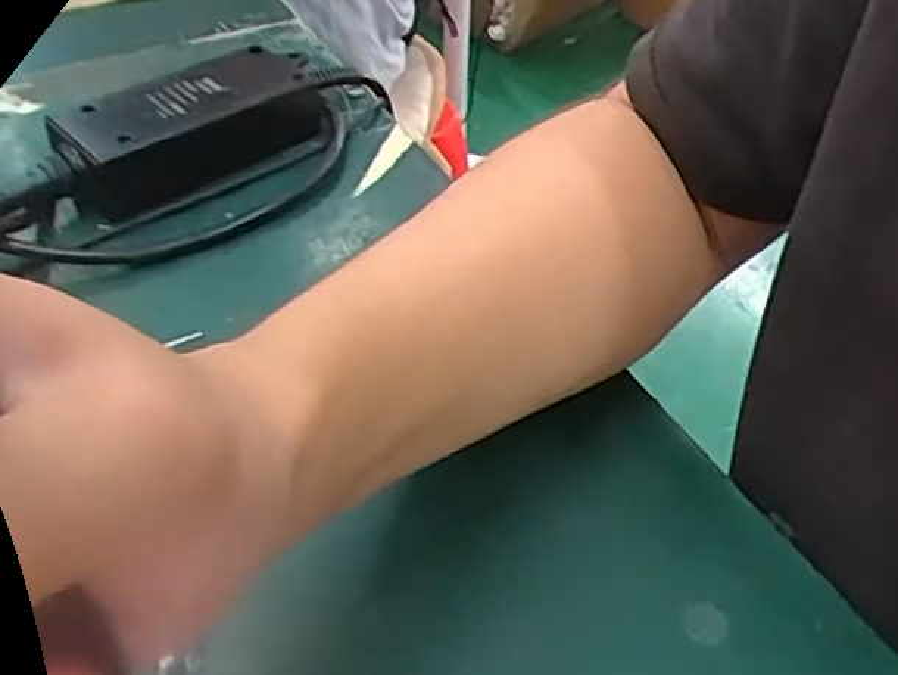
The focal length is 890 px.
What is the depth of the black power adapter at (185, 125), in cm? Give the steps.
Edge pixels: (73, 189), (319, 95)
Physical size ≈ 12.3 cm
Size in the image = √((319 − 73)² + (189 − 95)²) = 263 px
Distance from the camera = focal length × physical size ÷ size in the image = 890 × 12.3 ÷ 263 = 41.6 cm
